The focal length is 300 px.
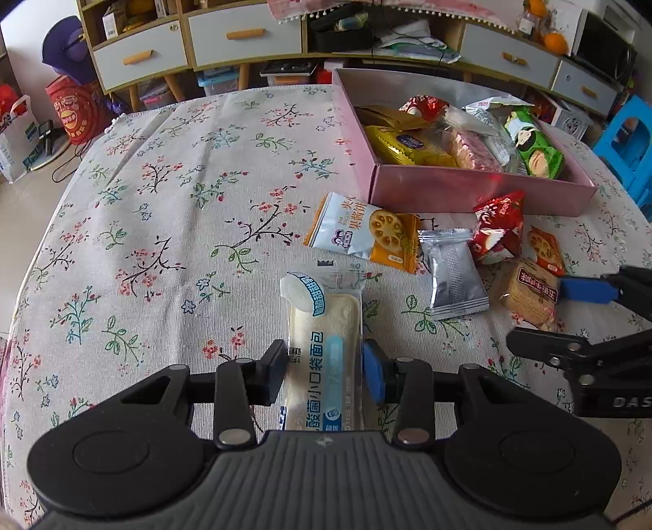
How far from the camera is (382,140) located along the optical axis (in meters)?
0.21

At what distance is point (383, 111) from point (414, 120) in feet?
0.10

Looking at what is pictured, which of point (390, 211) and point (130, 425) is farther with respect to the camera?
point (390, 211)

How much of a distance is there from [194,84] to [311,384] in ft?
3.89

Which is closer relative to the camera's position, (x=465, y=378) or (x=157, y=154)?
(x=465, y=378)

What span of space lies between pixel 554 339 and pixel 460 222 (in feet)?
0.41

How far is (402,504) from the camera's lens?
41 mm

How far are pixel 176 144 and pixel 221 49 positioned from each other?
78.5cm

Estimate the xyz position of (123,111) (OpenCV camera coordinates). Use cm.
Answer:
(-80.9, -67.1, 89.4)

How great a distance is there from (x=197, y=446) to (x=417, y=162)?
0.22 m

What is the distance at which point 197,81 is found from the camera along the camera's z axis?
0.86 meters

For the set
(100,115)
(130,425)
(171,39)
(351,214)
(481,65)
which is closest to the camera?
(130,425)

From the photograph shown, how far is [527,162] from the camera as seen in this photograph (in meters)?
0.24

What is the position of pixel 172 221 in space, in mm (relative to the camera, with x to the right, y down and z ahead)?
(-120, -44, 217)

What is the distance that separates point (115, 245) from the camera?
203 millimetres

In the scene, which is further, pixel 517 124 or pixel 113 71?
pixel 113 71

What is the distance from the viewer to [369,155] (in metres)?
0.19

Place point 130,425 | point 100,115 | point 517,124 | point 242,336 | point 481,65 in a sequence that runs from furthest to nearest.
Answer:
point 100,115, point 481,65, point 517,124, point 242,336, point 130,425

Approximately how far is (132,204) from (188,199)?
60 millimetres

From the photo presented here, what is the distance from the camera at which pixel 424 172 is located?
189mm

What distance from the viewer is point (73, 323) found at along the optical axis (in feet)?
0.55

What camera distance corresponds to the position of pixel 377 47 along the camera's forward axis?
0.79 metres

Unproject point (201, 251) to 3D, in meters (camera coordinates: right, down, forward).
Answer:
(-0.086, -0.018, 0.203)
